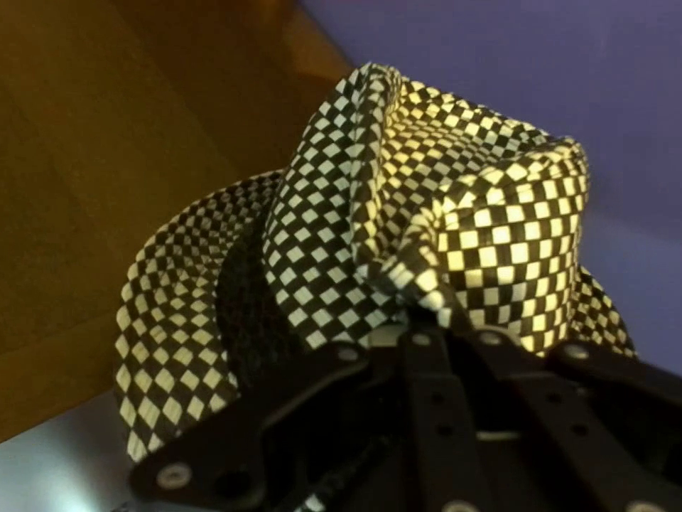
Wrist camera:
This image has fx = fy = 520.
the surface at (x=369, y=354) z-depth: 0.12m
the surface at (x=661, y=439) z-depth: 0.10m
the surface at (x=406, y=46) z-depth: 0.42m
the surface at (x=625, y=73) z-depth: 0.32m
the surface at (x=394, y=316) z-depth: 0.16m
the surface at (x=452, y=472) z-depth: 0.08m
